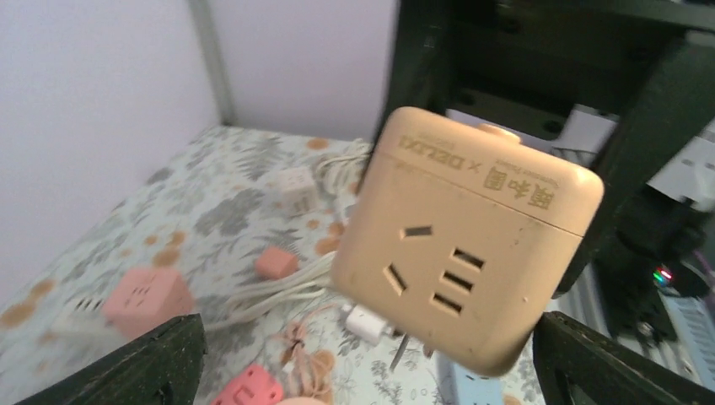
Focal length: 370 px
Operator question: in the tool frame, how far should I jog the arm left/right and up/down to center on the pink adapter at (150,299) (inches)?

Left 8.7 inches, down 7.0 inches.

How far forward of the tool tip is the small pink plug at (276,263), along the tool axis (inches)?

13.2 inches.

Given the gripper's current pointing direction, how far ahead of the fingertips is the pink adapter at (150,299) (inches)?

8.7 inches.

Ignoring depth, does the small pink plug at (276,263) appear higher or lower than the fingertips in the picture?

Higher.

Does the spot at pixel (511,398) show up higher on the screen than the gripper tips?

No.

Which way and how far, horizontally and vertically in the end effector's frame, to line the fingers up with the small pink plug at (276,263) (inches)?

Left 4.6 inches, down 8.3 inches.

